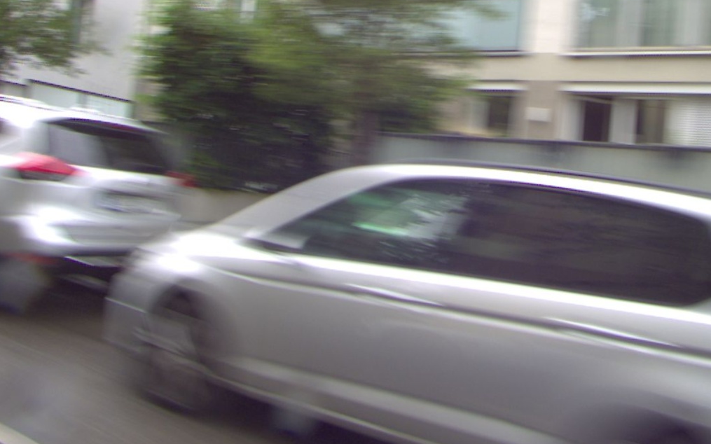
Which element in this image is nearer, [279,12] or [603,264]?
[603,264]

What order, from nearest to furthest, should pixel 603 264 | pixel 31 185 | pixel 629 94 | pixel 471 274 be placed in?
1. pixel 603 264
2. pixel 471 274
3. pixel 31 185
4. pixel 629 94

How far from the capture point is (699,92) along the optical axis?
402 inches

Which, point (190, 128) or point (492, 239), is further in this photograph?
point (190, 128)

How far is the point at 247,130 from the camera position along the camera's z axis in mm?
11436

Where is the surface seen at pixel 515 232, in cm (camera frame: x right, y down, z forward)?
(76, 5, 324)

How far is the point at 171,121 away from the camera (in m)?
10.5

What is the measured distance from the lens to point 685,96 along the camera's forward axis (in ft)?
34.3

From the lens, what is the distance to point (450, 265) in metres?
3.41

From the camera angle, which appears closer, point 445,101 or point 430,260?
point 430,260

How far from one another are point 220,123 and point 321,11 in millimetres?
2550

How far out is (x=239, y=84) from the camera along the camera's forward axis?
11.1 m

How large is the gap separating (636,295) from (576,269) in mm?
289

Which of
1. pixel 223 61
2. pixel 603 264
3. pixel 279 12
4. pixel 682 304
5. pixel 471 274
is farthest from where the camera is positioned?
pixel 223 61

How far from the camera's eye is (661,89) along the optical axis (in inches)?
415

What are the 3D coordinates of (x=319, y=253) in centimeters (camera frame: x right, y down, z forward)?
(-19, 16, 391)

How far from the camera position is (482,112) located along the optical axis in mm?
12498

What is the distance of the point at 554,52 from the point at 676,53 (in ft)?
6.77

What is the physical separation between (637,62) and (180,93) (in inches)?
282

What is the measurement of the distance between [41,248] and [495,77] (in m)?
8.51

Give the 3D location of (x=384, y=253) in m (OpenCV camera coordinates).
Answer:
(0.19, 0.18, 4.14)

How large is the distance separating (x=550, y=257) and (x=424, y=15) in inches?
220

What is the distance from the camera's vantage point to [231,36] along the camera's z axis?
11148 mm
